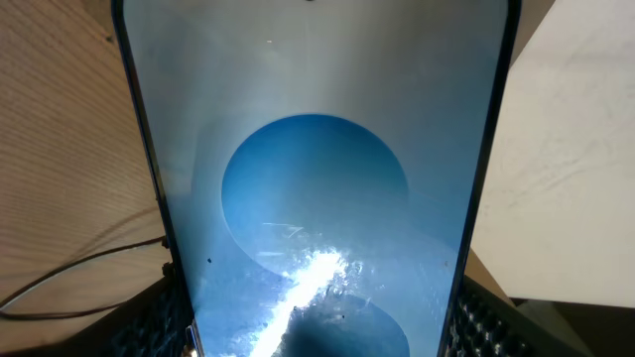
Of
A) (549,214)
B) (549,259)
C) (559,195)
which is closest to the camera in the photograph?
(559,195)

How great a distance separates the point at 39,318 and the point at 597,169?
66.3 cm

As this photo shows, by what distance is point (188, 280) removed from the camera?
8.8cm

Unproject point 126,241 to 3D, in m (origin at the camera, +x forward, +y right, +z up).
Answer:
(0.301, -0.182, -0.059)

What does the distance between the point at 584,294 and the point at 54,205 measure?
0.74 m

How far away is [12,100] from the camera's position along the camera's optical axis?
0.14 meters

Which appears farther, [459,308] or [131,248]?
[131,248]

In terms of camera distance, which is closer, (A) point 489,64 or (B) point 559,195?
(A) point 489,64

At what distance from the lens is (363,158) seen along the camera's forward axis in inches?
2.87

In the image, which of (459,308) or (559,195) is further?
(559,195)

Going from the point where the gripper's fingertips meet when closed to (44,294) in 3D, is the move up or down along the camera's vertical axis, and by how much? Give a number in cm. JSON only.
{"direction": "down", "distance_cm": 7.6}

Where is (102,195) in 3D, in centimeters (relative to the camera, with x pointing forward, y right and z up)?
(22.8, -15.5, -1.2)

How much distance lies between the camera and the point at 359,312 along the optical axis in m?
0.09

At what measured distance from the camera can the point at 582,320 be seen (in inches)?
29.22

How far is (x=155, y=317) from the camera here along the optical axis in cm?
8.3

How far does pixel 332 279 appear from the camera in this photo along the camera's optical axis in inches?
3.38

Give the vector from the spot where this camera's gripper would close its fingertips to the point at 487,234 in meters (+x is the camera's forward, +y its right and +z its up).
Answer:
(0.686, 0.409, -0.102)

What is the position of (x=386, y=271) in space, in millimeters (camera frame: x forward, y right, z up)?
(84, 17, -24)

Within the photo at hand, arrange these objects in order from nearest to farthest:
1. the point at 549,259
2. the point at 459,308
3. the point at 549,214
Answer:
the point at 459,308, the point at 549,214, the point at 549,259

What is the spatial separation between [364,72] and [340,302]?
0.06 meters

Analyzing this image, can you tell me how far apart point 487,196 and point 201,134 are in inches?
28.36

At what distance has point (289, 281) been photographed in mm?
87

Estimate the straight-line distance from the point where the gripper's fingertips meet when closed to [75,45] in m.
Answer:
0.14

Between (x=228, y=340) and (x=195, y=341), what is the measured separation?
1.0 centimetres

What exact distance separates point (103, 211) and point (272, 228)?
22.4 cm

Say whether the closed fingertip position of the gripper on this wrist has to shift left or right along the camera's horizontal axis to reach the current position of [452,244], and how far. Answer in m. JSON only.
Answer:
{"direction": "right", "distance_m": 0.034}

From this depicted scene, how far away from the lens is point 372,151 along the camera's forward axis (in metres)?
0.07
